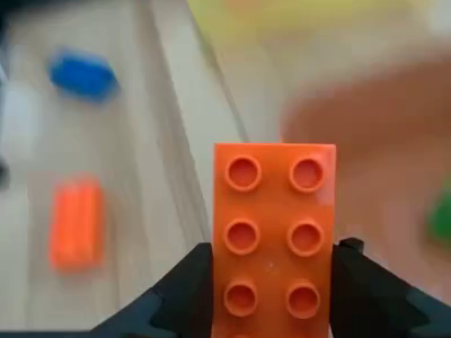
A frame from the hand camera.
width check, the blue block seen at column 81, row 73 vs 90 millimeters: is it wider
no
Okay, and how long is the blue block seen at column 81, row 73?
69 millimeters
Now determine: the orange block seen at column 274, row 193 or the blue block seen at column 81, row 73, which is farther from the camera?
the blue block
